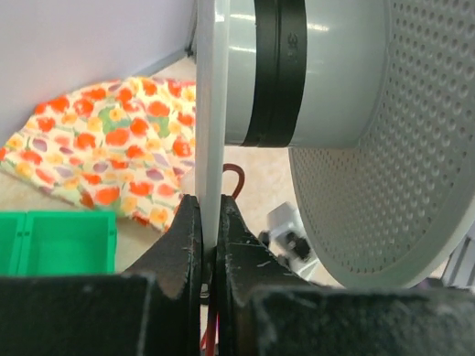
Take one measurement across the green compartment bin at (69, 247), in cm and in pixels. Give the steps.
Real span ≈ 12.0 cm
Edges: (23, 243), (115, 243)
Span in the image = 115 - 23 = 92 px
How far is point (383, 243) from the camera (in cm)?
13.0
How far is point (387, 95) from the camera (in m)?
0.130
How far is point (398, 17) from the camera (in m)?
0.124
